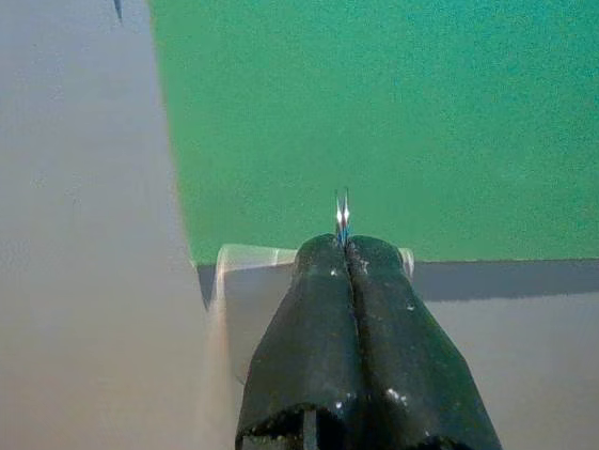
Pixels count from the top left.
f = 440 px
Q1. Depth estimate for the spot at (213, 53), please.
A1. around 292 mm

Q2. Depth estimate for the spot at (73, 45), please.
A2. around 299 mm

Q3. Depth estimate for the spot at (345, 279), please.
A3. around 77 mm

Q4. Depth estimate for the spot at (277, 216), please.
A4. around 355 mm

